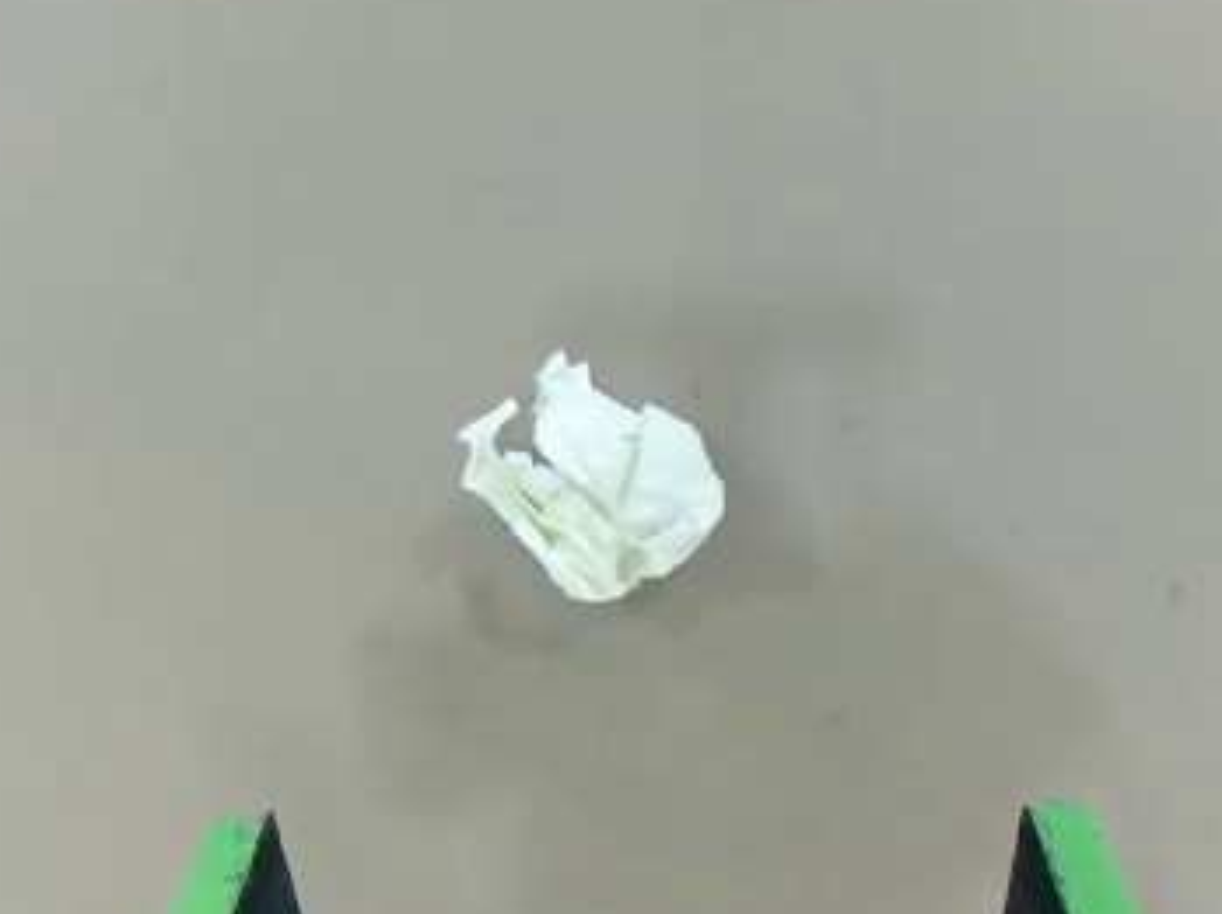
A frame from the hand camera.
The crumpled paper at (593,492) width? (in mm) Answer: 49mm.
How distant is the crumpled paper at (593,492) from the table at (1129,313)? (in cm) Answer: 13.8cm.
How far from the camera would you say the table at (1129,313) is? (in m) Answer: 0.298m.
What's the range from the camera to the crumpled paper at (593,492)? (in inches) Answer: 11.1in.
